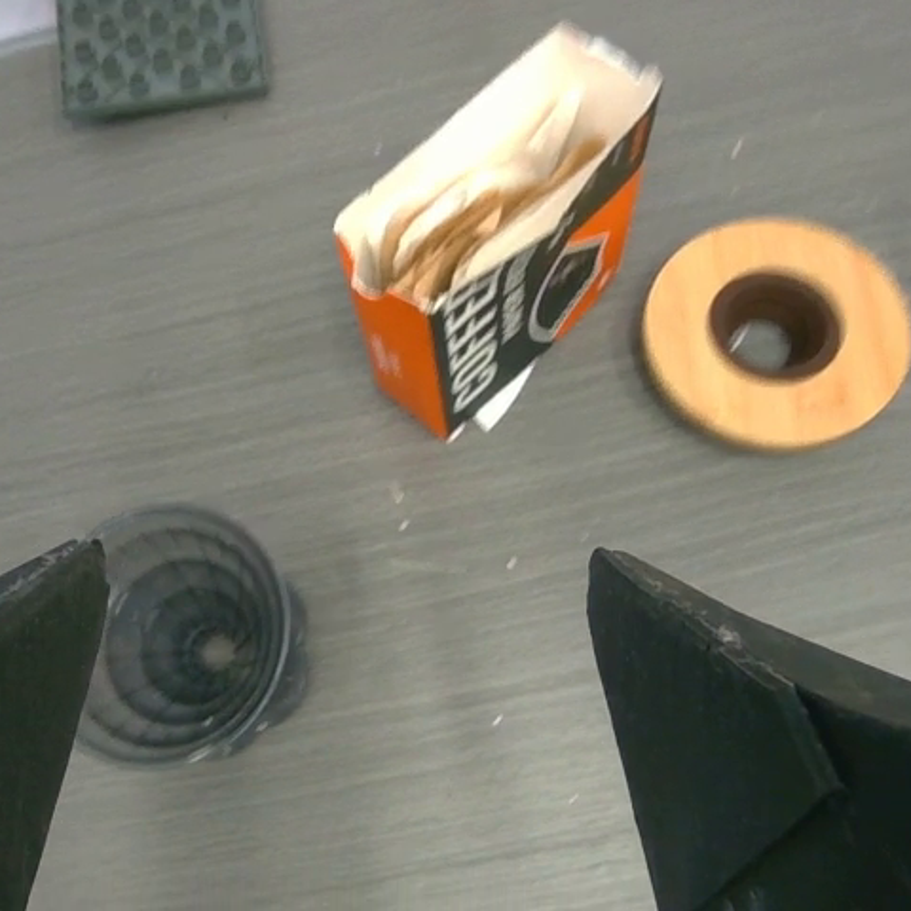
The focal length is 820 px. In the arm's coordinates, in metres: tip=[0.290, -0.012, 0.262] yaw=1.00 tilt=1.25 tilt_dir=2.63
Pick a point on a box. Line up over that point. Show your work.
Box: at (456, 336)
Spot straight below the gripper: (434, 694)
Gap right in the image: about 0.019 m
Gap up in the image: about 0.133 m
Image right, in the arm's axes = (cos(yaw), sin(yaw)) = (cos(1.00), sin(1.00)) = (0.540, 0.841)
Image up, in the arm's axes = (-sin(yaw), cos(yaw)) = (-0.841, 0.540)
Move = gap right * image right + gap up * image up = 0.019 * (0.540, 0.841) + 0.133 * (-0.841, 0.540) = (-0.102, 0.088) m
Target = tip + move = (0.290, -0.012) + (-0.102, 0.088) = (0.188, 0.076) m
Distance to move = sqrt((-0.102)^2 + 0.088^2) = 0.135 m
Lined up already (within 0.02 m)? 0.135 >= 0.02, so no
